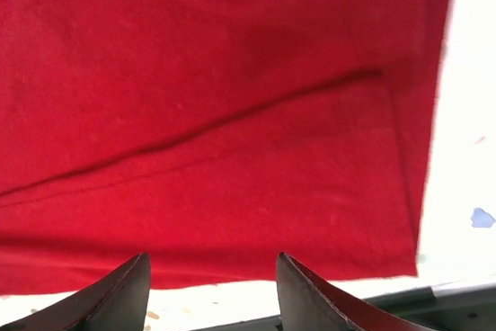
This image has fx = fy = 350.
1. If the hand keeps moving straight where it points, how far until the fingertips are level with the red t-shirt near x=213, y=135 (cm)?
8.4 cm from the fingertips.
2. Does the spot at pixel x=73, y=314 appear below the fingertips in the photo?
Yes.
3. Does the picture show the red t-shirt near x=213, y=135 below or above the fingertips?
In the picture, the red t-shirt near x=213, y=135 is above the fingertips.
